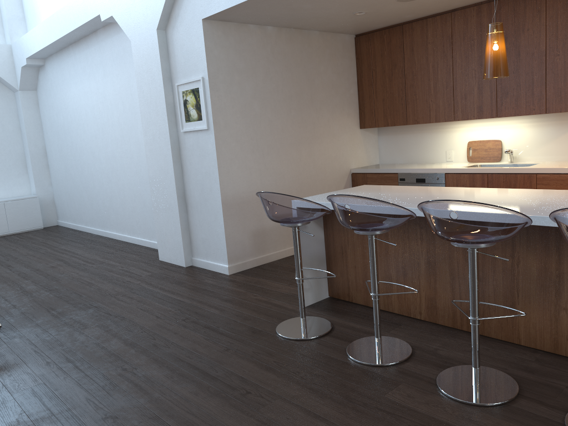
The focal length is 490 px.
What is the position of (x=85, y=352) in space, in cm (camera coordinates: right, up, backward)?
(-138, -97, -341)

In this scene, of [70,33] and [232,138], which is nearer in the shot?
[232,138]

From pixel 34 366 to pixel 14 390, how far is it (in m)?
0.31

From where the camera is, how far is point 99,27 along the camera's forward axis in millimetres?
6630

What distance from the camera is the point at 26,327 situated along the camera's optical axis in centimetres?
400

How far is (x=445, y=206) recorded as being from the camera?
228 centimetres

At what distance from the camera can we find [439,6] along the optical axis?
496 centimetres

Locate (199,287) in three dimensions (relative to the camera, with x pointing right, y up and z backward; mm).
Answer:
(-808, -707, -4699)

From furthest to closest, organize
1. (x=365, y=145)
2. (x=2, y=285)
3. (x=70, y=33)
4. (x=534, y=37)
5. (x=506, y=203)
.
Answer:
(x=70, y=33), (x=365, y=145), (x=2, y=285), (x=534, y=37), (x=506, y=203)

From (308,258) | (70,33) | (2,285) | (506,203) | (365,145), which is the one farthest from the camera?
(70,33)

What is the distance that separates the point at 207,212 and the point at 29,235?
5030 millimetres

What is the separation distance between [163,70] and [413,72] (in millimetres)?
2767

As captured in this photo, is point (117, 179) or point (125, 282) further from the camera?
point (117, 179)

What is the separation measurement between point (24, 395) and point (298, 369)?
1.61m

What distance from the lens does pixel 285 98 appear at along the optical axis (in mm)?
5406

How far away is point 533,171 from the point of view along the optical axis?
15.1 feet

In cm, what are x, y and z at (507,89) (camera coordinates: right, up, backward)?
(221, 122, -486)

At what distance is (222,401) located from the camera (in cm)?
262

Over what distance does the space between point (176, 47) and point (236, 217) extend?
1.85 metres

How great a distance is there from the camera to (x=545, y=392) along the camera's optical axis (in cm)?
244

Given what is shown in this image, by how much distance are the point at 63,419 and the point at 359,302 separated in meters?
2.19

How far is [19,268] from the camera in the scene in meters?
6.14
